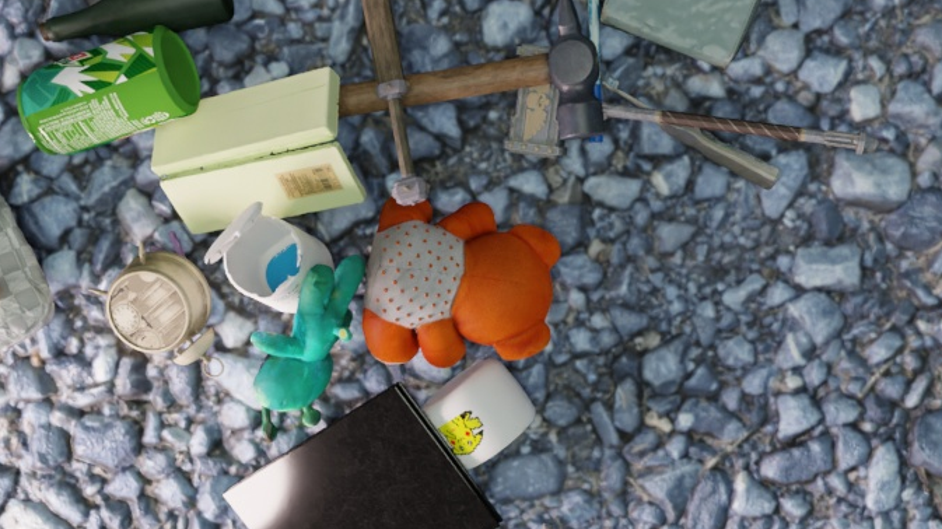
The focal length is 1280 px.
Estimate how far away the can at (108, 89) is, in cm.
115.1
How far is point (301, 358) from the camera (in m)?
1.13
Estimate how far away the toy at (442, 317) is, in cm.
117.5
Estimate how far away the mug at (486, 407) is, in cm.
119.4
